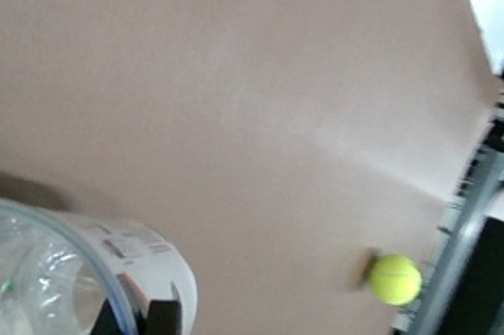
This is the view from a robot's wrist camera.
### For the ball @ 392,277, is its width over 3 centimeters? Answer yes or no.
yes

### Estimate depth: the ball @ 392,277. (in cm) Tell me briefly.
In camera coordinates, the ball @ 392,277 has a depth of 90.5 centimeters.

